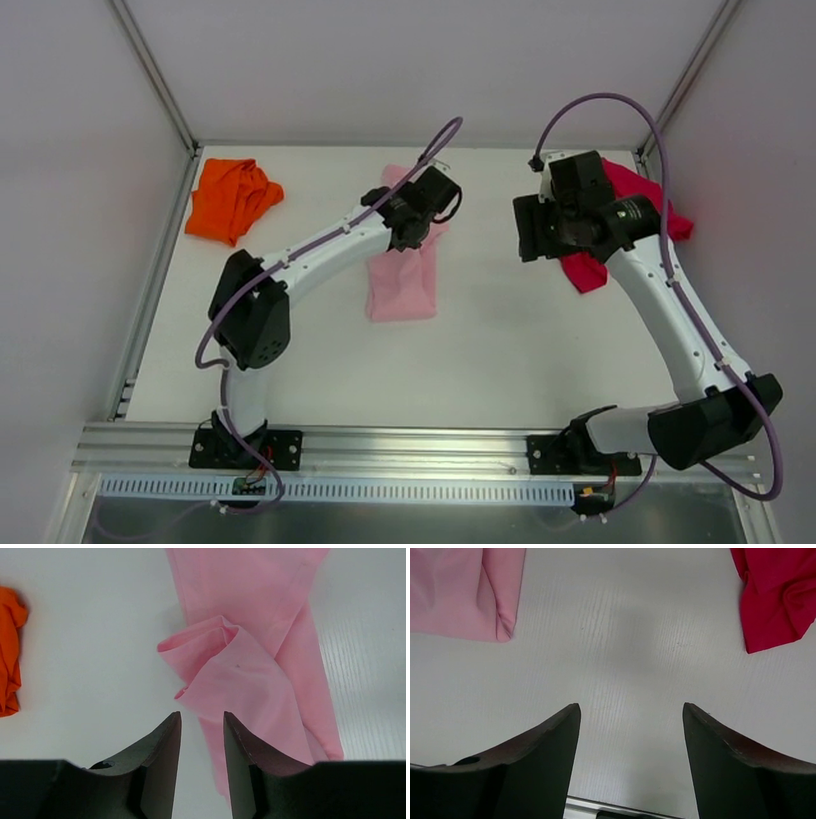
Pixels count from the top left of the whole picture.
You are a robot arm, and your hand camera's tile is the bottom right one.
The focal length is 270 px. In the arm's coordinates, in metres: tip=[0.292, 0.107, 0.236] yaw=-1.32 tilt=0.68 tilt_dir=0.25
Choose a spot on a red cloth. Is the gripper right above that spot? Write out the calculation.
Red cloth: at (784, 569)
Going straight down, the gripper lands at: (632, 655)
Gap right in the image ≈ 0.180 m
Gap up in the image ≈ 0.106 m
Image right, in the arm's axes = (cos(yaw), sin(yaw)) = (cos(-1.32), sin(-1.32)) = (0.248, -0.969)
Image up, in the arm's axes = (-sin(yaw), cos(yaw)) = (0.969, 0.248)
Move = gap right × image right + gap up × image up = 0.180 × (0.248, -0.969) + 0.106 × (0.969, 0.248) = (0.147, -0.148) m
Target = tip + move = (0.292, 0.107) + (0.147, -0.148) = (0.439, -0.041) m
Length of the move = √(0.147² + (-0.148)²) = 0.209 m
Lined up (within 0.02 m)? 0.209 ≥ 0.02, so no
